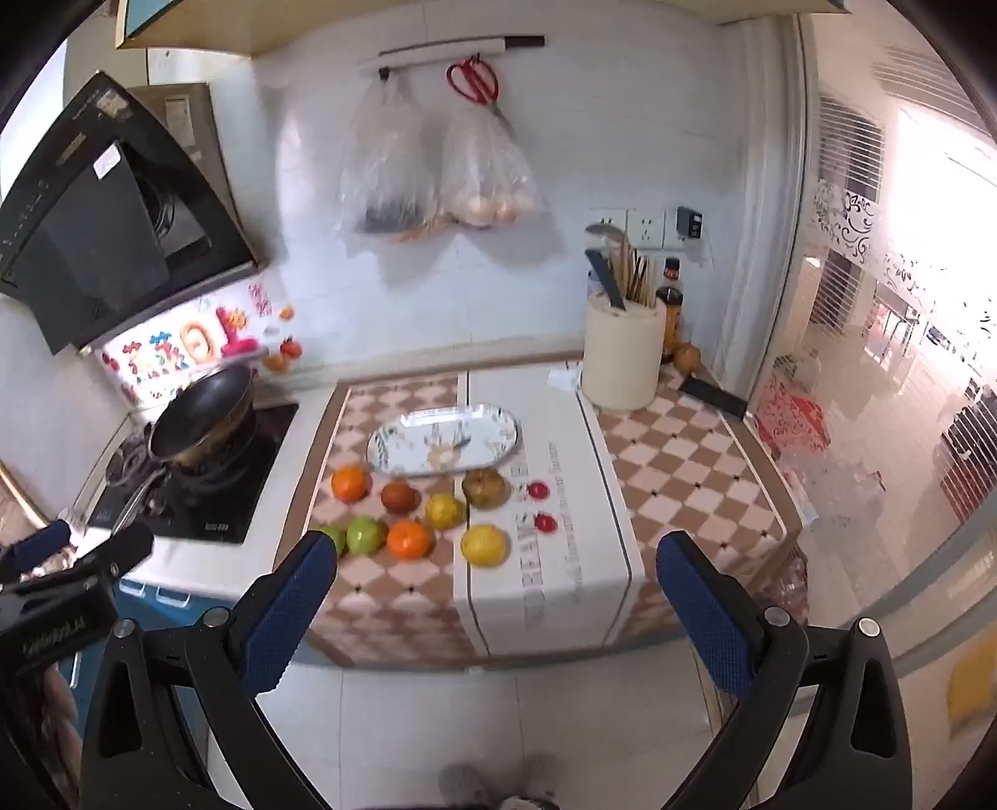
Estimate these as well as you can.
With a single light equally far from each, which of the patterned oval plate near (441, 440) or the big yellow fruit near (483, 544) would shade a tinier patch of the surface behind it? the big yellow fruit
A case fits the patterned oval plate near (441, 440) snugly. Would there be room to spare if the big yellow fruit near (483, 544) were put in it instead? yes
